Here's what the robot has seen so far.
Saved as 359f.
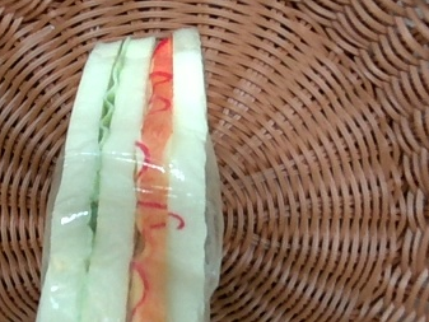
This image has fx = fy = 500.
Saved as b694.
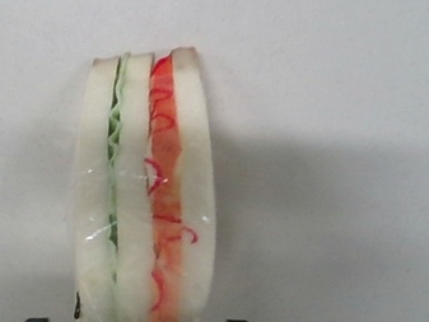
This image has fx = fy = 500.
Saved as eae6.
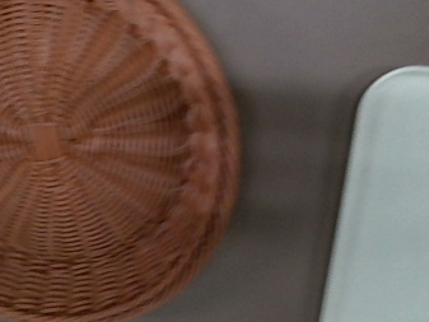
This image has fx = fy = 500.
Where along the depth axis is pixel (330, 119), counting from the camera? 0.373 m
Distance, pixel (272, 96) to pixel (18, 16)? 0.195 m
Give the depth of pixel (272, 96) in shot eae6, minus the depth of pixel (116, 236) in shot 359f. 0.227 m
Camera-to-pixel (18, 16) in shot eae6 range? 0.355 m
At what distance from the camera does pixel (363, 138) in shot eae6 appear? 0.372 m
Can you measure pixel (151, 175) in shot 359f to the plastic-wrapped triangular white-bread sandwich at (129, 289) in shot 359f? 0.037 m
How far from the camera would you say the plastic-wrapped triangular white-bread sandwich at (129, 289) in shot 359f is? 0.137 m
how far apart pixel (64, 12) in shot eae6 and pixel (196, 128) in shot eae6 0.127 m
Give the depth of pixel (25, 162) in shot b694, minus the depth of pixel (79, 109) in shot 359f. 0.047 m
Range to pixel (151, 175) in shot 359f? 0.156 m
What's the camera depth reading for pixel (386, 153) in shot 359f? 0.236 m
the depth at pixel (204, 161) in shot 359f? 0.164 m
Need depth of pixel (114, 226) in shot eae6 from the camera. 0.401 m
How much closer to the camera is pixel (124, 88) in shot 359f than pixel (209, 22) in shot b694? 0.042 m
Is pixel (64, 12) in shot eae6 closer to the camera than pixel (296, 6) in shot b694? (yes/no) no
